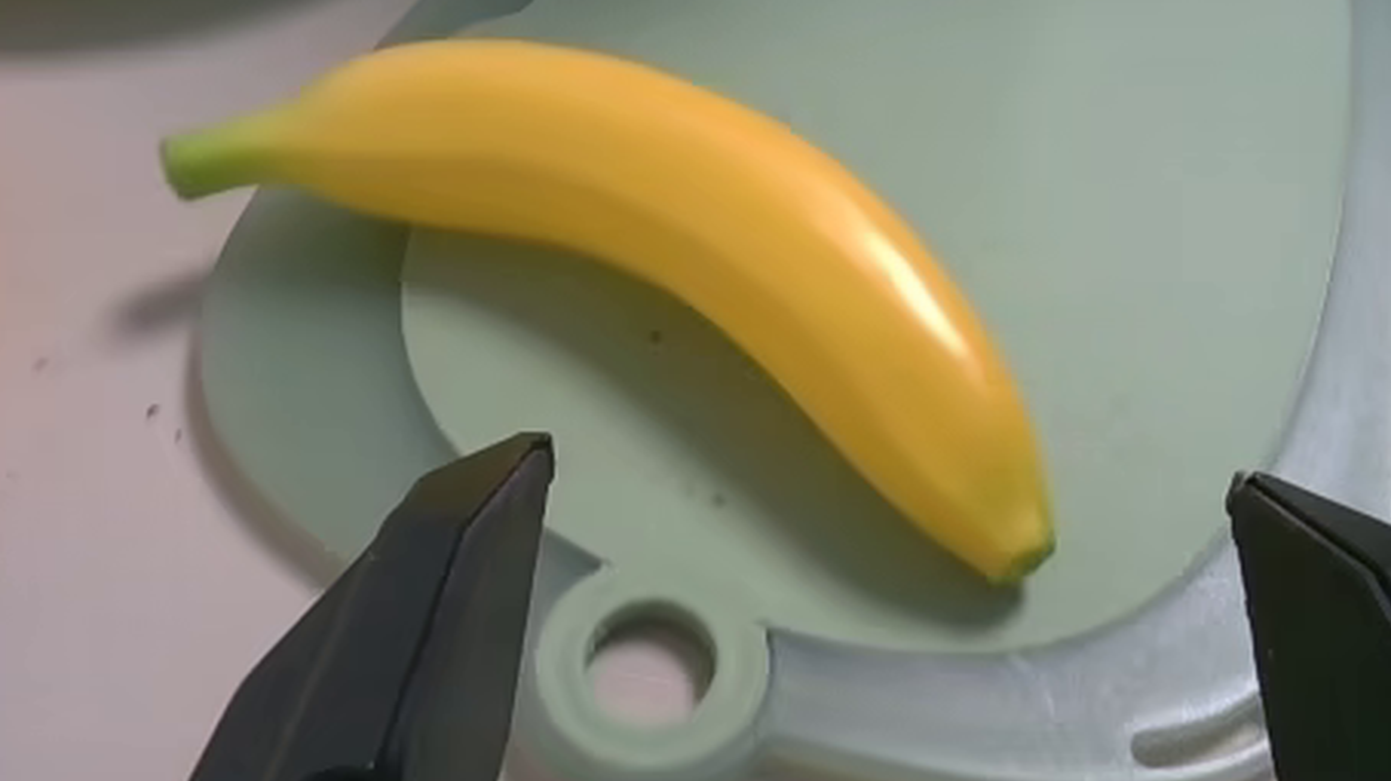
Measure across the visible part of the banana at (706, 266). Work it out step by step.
Physical size ~ 13.1 cm
Opposite edges: (320, 83), (1028, 419)
Size in pixels = sqrt((1028 - 320)**2 + (419 - 83)**2) = 784 px
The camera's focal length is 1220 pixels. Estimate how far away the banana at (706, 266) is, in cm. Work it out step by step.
Depth = focal length * physical size / size in pixels = 1220 * 13.1 / 784 = 20.4 cm
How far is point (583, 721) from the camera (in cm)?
16.7
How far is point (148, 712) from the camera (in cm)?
17.0
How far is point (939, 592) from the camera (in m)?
0.188
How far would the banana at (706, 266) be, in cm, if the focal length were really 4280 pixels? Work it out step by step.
Depth = focal length * physical size / size in pixels = 4280 * 13.1 / 784 = 71.5 cm
